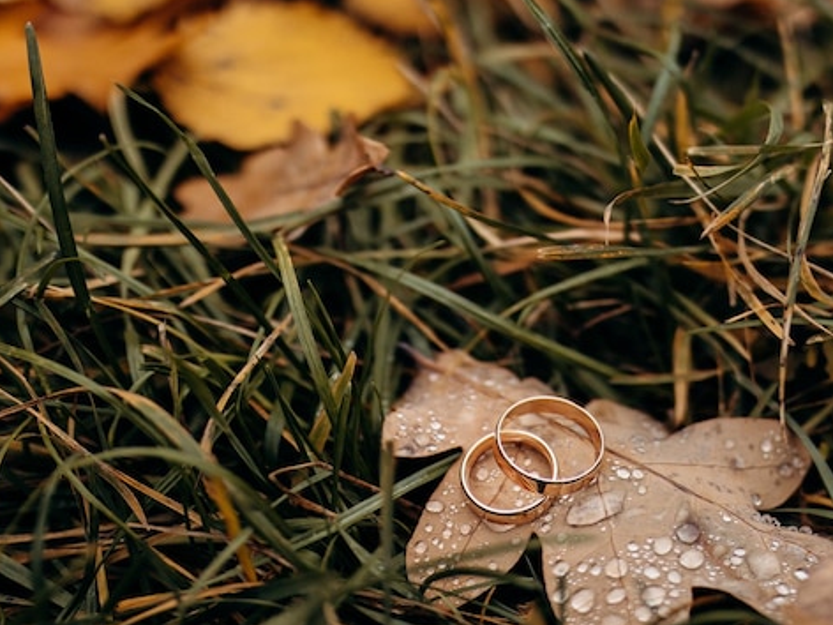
* **Distance (the pair of gold rings @ (539, 447), the surface at (203, 124)):** 11.7 centimetres
* **the larger gold ring @ (551, 410) camera range:** 26.9 centimetres
* **the pair of gold rings camera distance:** 26.3 centimetres
* **dist the surface at (122, 216) to the larger gold ring @ (551, 410):** 10.7 centimetres
* **the surface at (367, 237) distance from the surface at (353, 66):** 5.2 centimetres
* **the surface at (122, 216) camera distance:** 29.8 centimetres
